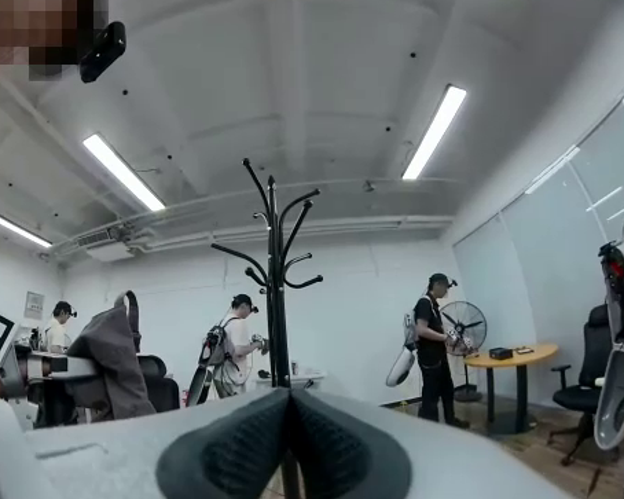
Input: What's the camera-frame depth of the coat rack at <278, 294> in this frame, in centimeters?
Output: 56.5 cm.
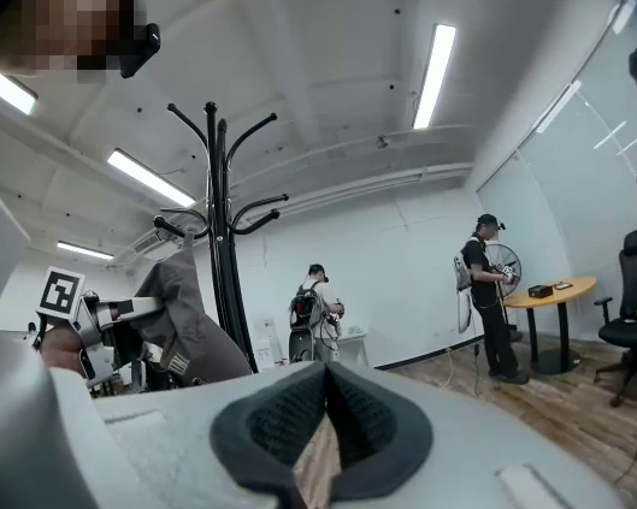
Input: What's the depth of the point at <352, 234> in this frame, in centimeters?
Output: 305.9 cm.
